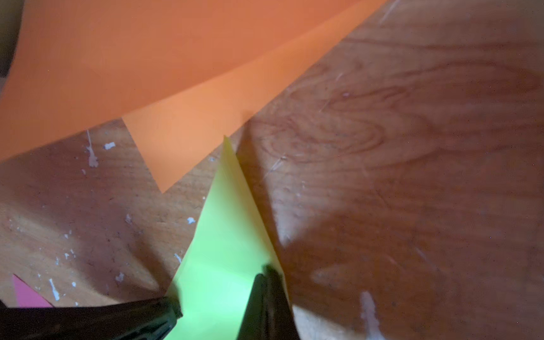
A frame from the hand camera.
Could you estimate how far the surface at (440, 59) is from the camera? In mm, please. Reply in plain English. 66 millimetres, roughly.
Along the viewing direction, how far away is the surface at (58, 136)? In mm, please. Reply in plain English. Close to 146 millimetres.
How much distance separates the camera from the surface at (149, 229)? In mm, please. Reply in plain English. It's about 127 millimetres away.
